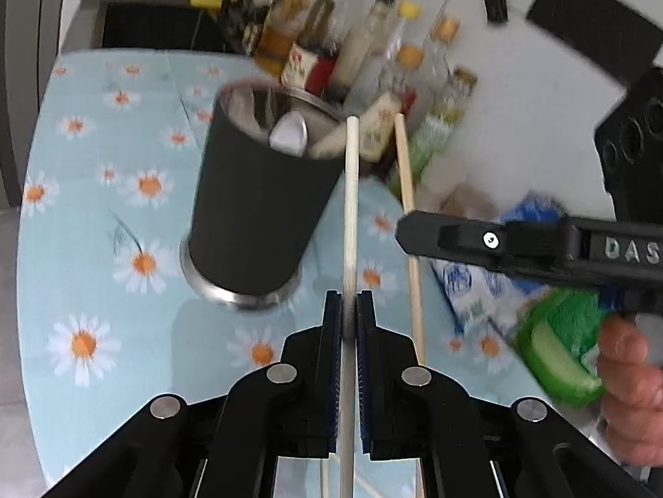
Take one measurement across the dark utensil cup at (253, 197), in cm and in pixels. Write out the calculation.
Physical size ≈ 9.6 cm
Edge pixels: (197, 185), (321, 213)
Size in pixels = √((321 − 197)² + (213 − 185)²) = 127 px
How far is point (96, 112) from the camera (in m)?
0.412
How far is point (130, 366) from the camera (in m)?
0.225
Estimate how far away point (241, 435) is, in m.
0.059
